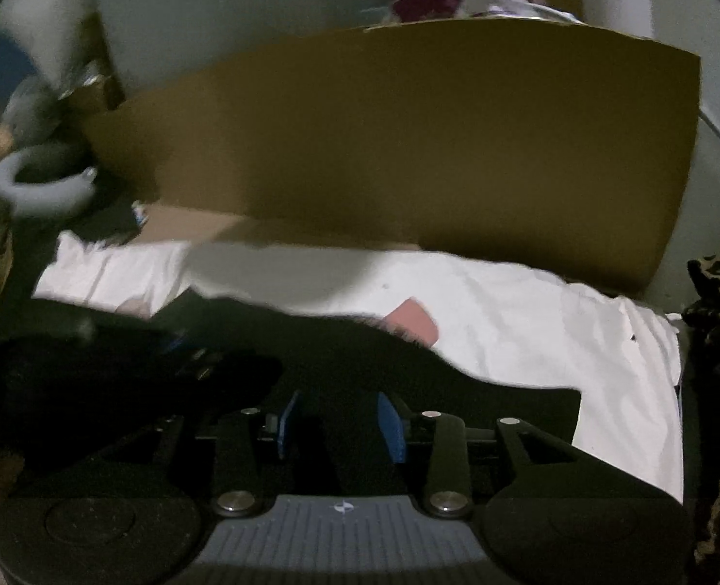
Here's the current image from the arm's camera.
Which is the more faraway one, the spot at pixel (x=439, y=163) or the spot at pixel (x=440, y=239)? The spot at pixel (x=440, y=239)
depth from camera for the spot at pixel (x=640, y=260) Approx. 22.5 centimetres
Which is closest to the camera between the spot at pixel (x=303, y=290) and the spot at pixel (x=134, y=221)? The spot at pixel (x=303, y=290)
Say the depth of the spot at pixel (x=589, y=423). Approx. 17.2 centimetres
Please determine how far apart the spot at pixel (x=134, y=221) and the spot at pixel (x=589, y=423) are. Approx. 67.8 centimetres
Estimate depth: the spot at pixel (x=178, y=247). Approx. 41.6 centimetres
